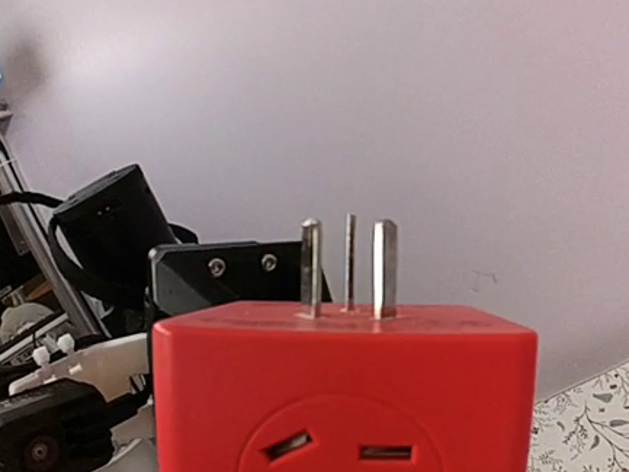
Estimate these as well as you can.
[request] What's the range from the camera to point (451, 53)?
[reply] 58.9 cm
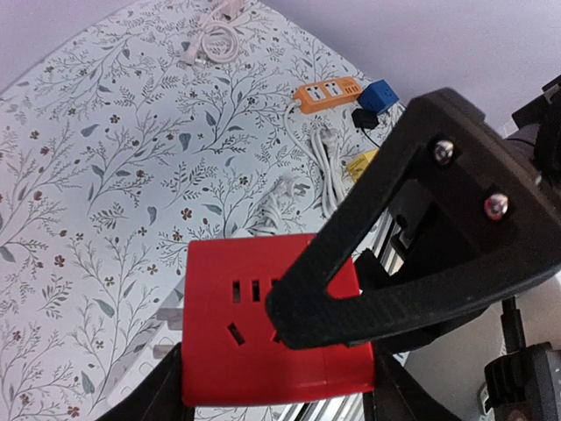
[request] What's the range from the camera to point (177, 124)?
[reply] 45.6 cm
